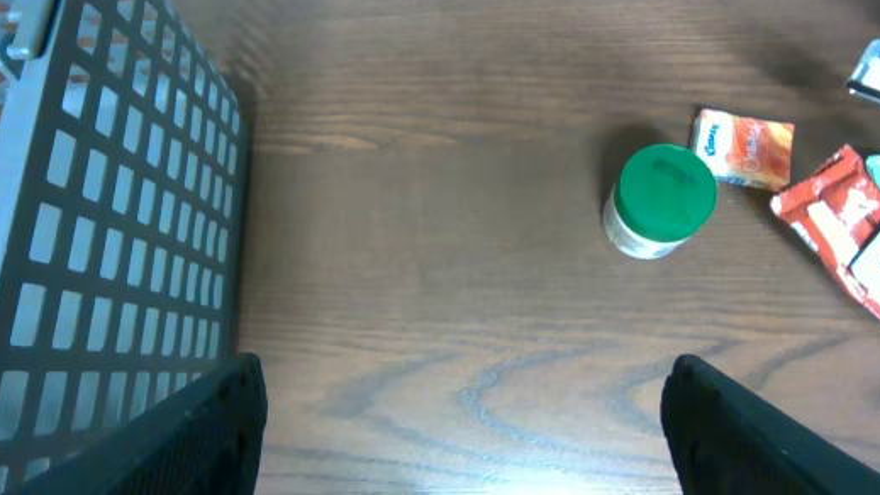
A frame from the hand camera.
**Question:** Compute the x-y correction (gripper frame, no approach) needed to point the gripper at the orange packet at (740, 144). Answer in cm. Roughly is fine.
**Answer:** right 23 centimetres; down 9 centimetres

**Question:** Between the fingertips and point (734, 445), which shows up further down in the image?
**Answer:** point (734, 445)

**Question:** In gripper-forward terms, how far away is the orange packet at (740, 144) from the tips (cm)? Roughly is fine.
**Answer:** 34 centimetres

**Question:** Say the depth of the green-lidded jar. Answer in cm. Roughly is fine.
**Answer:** 37 centimetres

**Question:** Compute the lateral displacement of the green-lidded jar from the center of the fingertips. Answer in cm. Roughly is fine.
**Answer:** right 14 centimetres

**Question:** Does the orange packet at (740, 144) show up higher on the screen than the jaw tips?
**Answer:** yes

